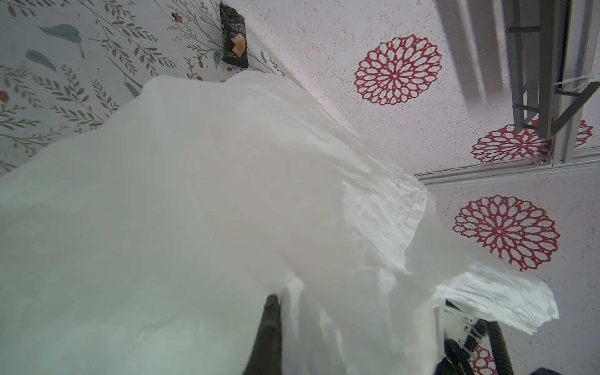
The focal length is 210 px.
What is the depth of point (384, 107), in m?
0.56
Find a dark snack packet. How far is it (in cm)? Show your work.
Location: (232, 20)
Edge pixels: (222, 35), (245, 34)
Size in the image = sqrt((245 - 222)^2 + (35 - 34)^2) = 23 px
Actual size: about 3.8 cm
Depth = focal length * actual size / size in the image = 210 * 3.8 / 23 = 34.7 cm
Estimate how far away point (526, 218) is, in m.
0.59
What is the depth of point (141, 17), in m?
0.29
